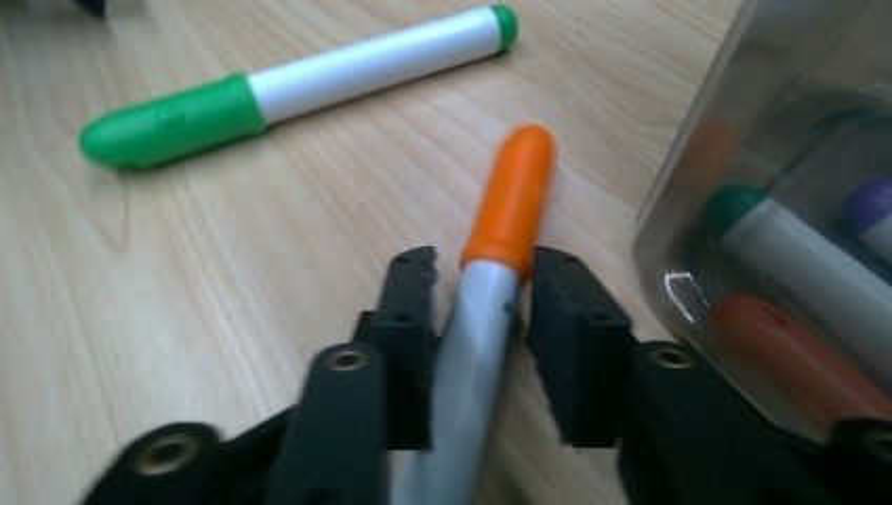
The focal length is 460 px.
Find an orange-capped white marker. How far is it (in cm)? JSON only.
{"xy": [438, 474], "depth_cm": 7.0}
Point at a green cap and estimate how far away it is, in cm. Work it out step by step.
Location: (171, 127)
Edges: (87, 153), (256, 101)
Apparent size = √((256 − 87)² + (153 − 101)²) = 177 px
Actual size ≈ 4.5 cm
Distance = focal length × actual size ÷ apparent size = 460 × 4.5 ÷ 177 = 11.7 cm
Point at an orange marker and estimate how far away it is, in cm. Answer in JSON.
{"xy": [813, 392], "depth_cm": 8.9}
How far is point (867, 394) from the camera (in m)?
0.087
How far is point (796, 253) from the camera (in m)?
0.102
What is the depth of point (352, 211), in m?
0.128
